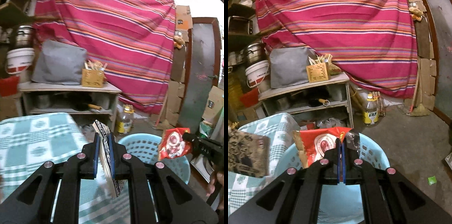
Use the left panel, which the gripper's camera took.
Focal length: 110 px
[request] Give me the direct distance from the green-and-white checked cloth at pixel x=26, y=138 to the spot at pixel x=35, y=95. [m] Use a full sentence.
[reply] The distance from the green-and-white checked cloth at pixel x=26, y=138 to the spot at pixel x=35, y=95 is 0.605 m.
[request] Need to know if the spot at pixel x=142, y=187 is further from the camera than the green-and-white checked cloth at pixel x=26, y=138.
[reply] nope
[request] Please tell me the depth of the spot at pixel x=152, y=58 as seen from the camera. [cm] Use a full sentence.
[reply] The spot at pixel x=152, y=58 sits 115.5 cm from the camera.
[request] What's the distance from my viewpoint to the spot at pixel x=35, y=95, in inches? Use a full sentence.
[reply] The spot at pixel x=35, y=95 lies at roughly 27.9 in from the camera.
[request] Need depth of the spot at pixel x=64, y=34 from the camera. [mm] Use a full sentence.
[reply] The distance from the camera to the spot at pixel x=64, y=34 is 768 mm.
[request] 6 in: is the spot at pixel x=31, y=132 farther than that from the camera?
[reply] yep
